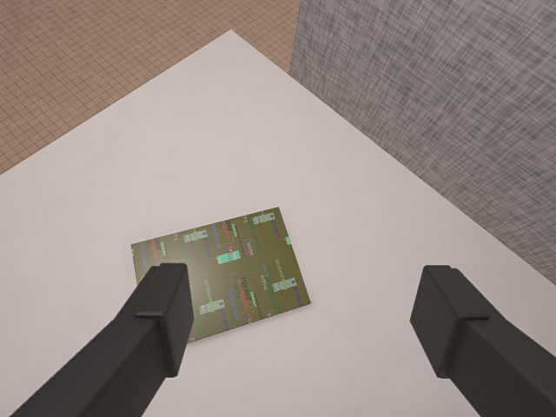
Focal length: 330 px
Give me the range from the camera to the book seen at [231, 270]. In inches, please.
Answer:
About 15.9 inches from the camera.
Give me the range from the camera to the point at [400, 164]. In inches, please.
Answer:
About 19.6 inches from the camera.
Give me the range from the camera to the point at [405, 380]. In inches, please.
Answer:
About 15.1 inches from the camera.
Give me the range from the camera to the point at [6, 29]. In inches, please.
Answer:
About 58.3 inches from the camera.
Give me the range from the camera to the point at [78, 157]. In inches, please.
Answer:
About 17.8 inches from the camera.
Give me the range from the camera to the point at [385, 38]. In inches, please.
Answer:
About 24.1 inches from the camera.
